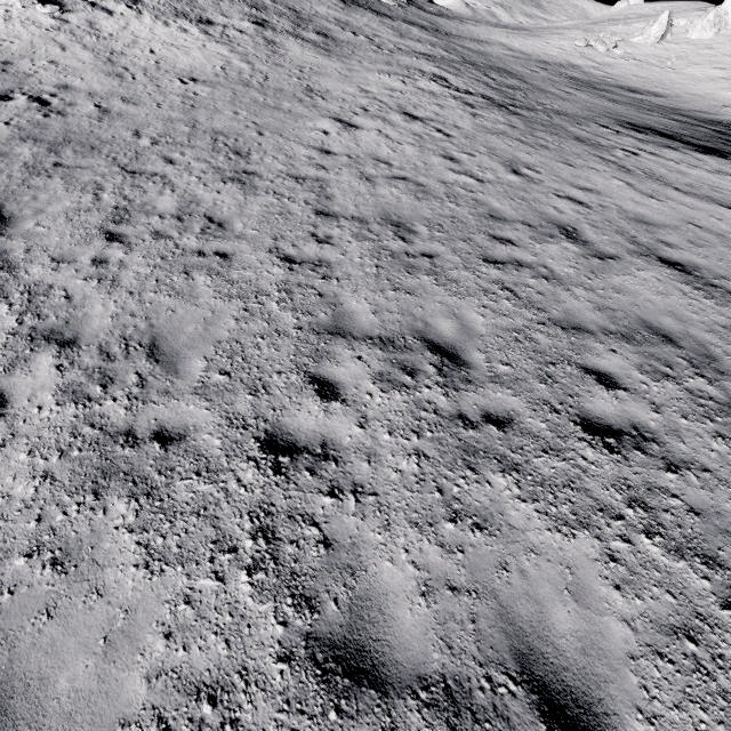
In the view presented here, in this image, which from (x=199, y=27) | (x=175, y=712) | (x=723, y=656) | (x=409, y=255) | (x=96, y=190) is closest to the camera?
(x=175, y=712)

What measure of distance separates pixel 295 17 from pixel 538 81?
16832mm

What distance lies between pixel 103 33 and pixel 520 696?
27.2m

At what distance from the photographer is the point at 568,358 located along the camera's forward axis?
18.8 ft

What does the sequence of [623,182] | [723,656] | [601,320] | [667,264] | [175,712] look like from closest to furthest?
[175,712] < [723,656] < [601,320] < [667,264] < [623,182]

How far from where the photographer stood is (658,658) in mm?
3160

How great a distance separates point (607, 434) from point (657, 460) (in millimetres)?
598

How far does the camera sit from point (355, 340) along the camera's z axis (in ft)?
18.7

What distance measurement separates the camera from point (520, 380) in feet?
17.5

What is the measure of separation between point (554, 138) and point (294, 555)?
1722cm

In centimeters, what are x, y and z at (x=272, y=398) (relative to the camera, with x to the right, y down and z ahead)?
(-123, 43, 485)

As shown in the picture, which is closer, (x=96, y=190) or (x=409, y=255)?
(x=409, y=255)

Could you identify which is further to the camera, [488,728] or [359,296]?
[359,296]

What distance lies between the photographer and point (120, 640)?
3045mm

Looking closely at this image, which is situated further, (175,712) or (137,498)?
(137,498)

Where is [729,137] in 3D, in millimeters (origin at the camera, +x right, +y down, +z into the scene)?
(18740, -11738, 18828)

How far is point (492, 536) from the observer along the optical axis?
3799 mm

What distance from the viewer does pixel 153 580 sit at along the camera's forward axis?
3.35 meters

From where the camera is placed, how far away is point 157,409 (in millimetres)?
4613

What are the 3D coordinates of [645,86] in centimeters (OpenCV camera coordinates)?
(2299, -2290, 2997)

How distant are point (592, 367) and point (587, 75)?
3787 centimetres

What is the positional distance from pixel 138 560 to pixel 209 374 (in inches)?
92.7

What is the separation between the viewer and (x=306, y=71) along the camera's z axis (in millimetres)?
17734
